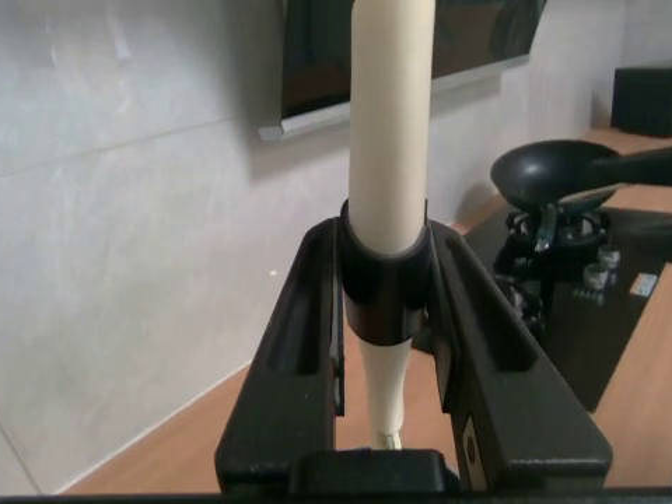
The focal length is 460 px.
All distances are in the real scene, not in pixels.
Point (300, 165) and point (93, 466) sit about 528 mm from each other.
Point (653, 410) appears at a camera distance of 546 mm.
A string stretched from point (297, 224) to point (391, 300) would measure 684 mm.
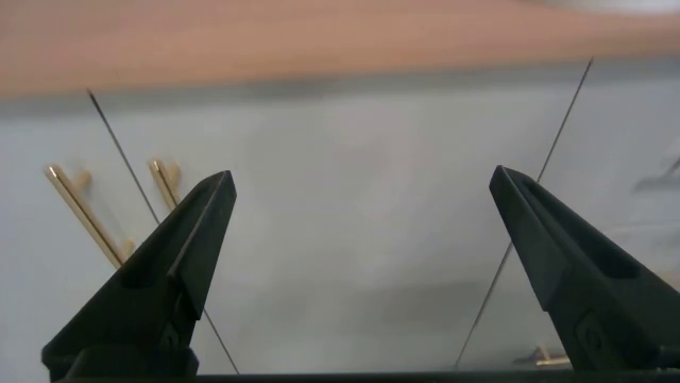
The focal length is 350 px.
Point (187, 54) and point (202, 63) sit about 11 mm from each other.
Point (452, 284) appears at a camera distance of 449 mm.
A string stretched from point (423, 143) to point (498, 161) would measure 79 mm.
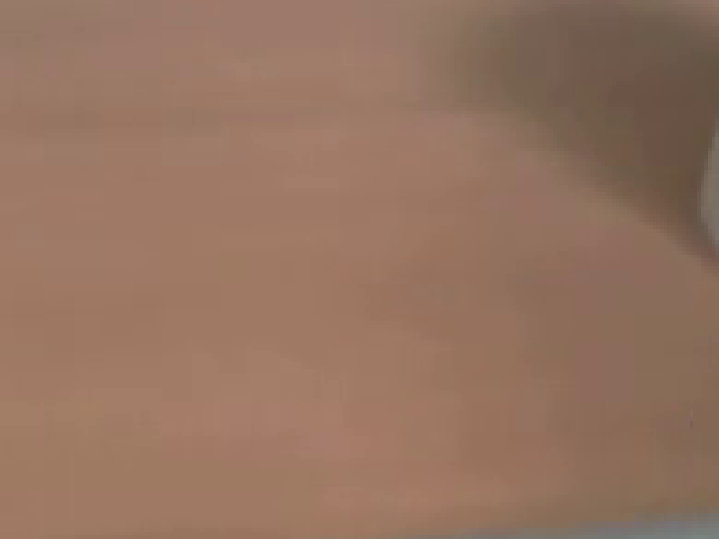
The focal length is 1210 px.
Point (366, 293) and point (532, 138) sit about 134 mm from each other.
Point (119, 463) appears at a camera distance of 368 mm.
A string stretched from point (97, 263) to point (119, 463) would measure 107 mm.
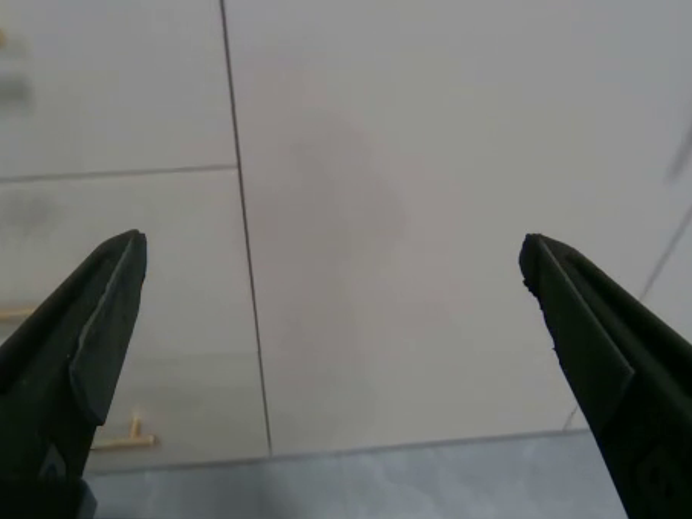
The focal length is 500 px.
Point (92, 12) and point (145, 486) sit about 653 mm from each other.
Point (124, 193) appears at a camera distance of 363 mm.
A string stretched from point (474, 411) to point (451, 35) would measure 528 mm.
